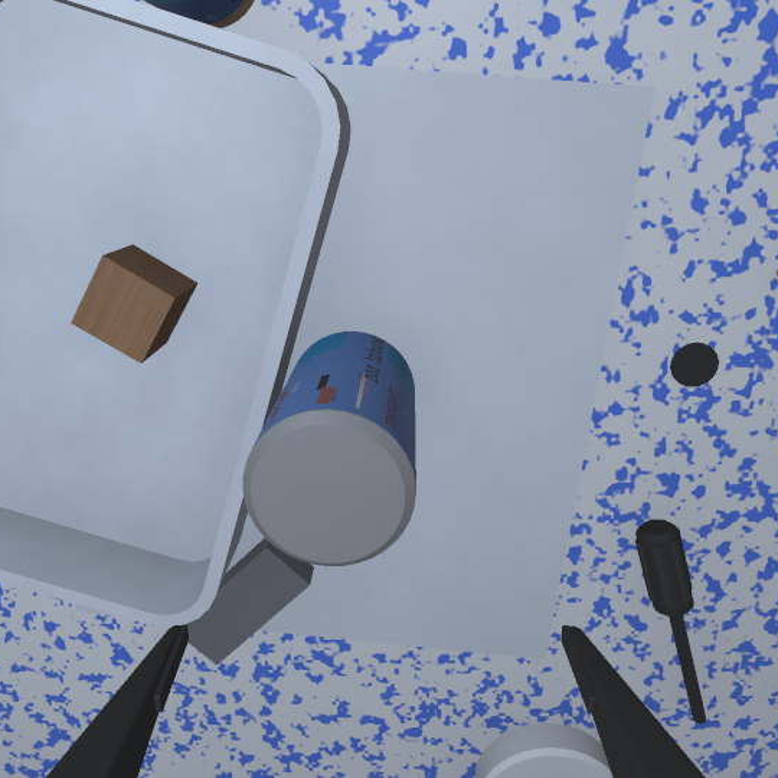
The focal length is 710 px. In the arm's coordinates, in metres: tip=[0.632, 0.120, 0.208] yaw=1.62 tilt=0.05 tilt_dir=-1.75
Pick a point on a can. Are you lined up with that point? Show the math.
Can: at (337, 454)
Where the gripper would land: (396, 346)
Error right in the picture ~ -0.018 m
Error up in the picture ~ -0.007 m
Picture right, in the arm's axes = (cos(yaw), sin(yaw)) = (cos(1.62), sin(1.62)) = (-0.049, 0.999)
Picture up, in the arm's axes = (-sin(yaw), cos(yaw)) = (-0.999, -0.049)
Move = error right * picture right + error up * picture up = -0.018 * (-0.049, 0.999) + (-0.007) * (-0.999, -0.049) = (0.008, -0.018) m
Goal = tip + move = (0.632, 0.120) + (0.008, -0.018) = (0.640, 0.102) m
Distance to move = sqrt(0.008**2 + (-0.018)**2) = 0.01970 m
Lined up (within 0.02 m)? 0.01970 < 0.02, so yes
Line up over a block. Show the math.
Block: at (248, 600)
Where the gripper would land: (396, 346)
Error right in the picture ~ -0.082 m
Error up in the picture ~ -0.147 m
Picture right, in the arm's axes = (cos(yaw), sin(yaw)) = (cos(1.62), sin(1.62)) = (-0.049, 0.999)
Picture up, in the arm's axes = (-sin(yaw), cos(yaw)) = (-0.999, -0.049)
Move = error right * picture right + error up * picture up = -0.082 * (-0.049, 0.999) + (-0.147) * (-0.999, -0.049) = (0.151, -0.075) m
Goal = tip + move = (0.632, 0.120) + (0.151, -0.075) = (0.783, 0.045) m
Distance to move = sqrt(0.151**2 + (-0.075)**2) = 0.169 m
Lined up already (within 0.02 m)? 0.169 >= 0.02, so no
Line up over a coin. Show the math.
Coin: at (695, 365)
Where the gripper would land: (396, 346)
Error right in the picture ~ 0.154 m
Error up in the picture ~ -0.009 m
Picture right, in the arm's axes = (cos(yaw), sin(yaw)) = (cos(1.62), sin(1.62)) = (-0.049, 0.999)
Picture up, in the arm's axes = (-sin(yaw), cos(yaw)) = (-0.999, -0.049)
Move = error right * picture right + error up * picture up = 0.154 * (-0.049, 0.999) + (-0.009) * (-0.999, -0.049) = (0.001, 0.154) m
Goal = tip + move = (0.632, 0.120) + (0.001, 0.154) = (0.633, 0.274) m
Distance to move = sqrt(0.001**2 + 0.154**2) = 0.154 m
Lined up already (within 0.02 m)? 0.154 >= 0.02, so no
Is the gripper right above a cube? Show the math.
Cube: at (133, 301)
Where the gripper would land: (396, 346)
Error right in the picture ~ -0.122 m
Error up in the picture ~ 0.031 m
Picture right, in the arm's axes = (cos(yaw), sin(yaw)) = (cos(1.62), sin(1.62)) = (-0.049, 0.999)
Picture up, in the arm's axes = (-sin(yaw), cos(yaw)) = (-0.999, -0.049)
Move = error right * picture right + error up * picture up = -0.122 * (-0.049, 0.999) + 0.031 * (-0.999, -0.049) = (-0.025, -0.123) m
Goal = tip + move = (0.632, 0.120) + (-0.025, -0.123) = (0.607, -0.003) m
Distance to move = sqrt((-0.025)**2 + (-0.123)**2) = 0.126 m
Lined up (within 0.02 m)? 0.126 >= 0.02, so no
